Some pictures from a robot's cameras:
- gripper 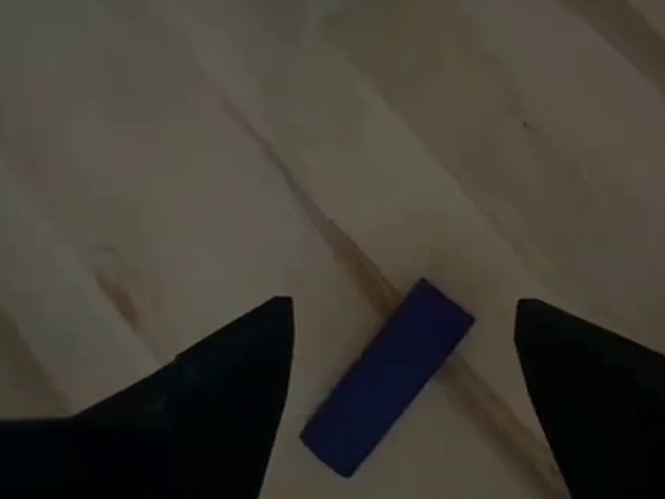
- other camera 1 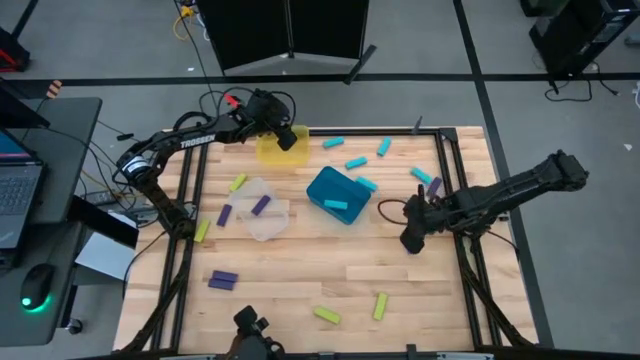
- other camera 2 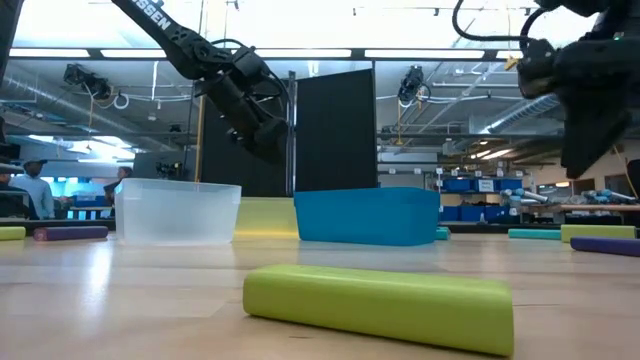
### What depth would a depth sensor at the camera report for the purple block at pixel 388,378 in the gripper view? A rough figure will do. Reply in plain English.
19 centimetres or so.

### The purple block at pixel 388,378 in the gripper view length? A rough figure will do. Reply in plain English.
It's 8 centimetres long.

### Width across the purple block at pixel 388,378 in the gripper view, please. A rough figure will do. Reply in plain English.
About 3 centimetres.

